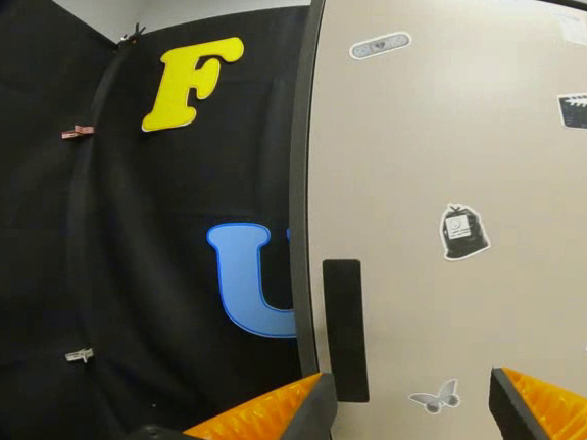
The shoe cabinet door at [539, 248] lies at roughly 215 mm from the camera.
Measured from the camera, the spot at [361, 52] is 277 mm away.
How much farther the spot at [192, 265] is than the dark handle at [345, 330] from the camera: 512 mm.
